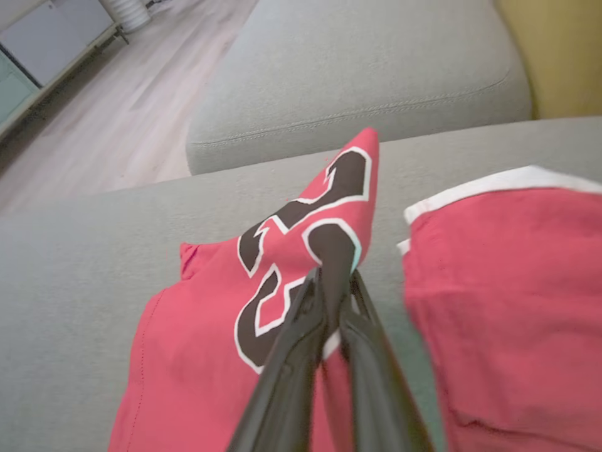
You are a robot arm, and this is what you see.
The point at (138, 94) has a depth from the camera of 181.6 cm.
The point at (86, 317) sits 28.9 cm from the camera.
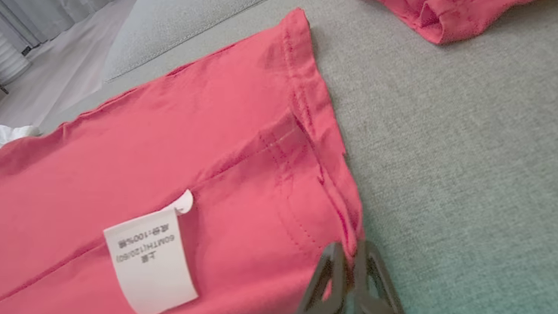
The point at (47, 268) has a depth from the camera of 18.4 cm.
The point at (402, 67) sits 19.2 cm from the camera.
